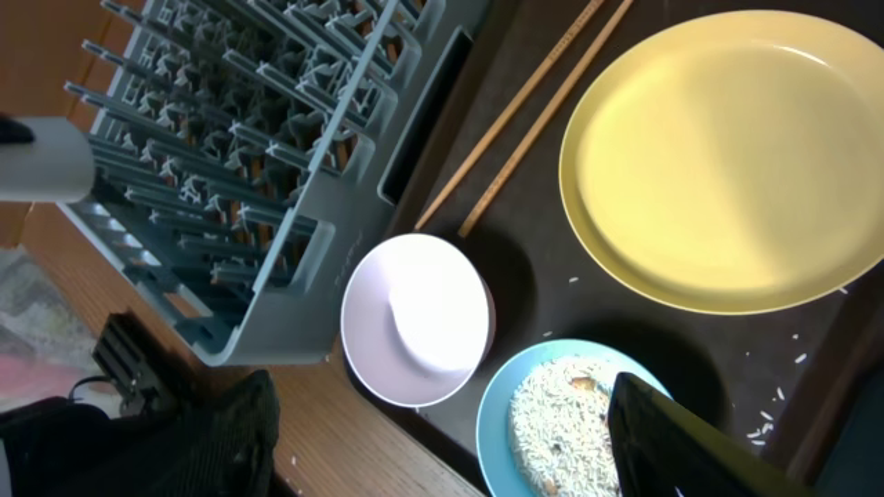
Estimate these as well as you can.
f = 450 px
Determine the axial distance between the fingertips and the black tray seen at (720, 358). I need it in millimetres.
143
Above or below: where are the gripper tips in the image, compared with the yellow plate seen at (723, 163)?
Below
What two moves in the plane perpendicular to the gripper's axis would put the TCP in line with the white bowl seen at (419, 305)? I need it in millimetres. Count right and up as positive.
[-17, -121]
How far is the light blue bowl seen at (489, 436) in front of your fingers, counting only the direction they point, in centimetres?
13.9
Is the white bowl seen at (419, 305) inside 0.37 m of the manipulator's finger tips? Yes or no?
Yes
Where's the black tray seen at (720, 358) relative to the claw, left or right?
right
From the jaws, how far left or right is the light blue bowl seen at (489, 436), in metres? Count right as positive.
0.032
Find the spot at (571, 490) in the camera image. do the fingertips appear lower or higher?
Higher
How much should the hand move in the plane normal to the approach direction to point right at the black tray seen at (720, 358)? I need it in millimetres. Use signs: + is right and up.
[167, -99]
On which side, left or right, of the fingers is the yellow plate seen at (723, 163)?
right
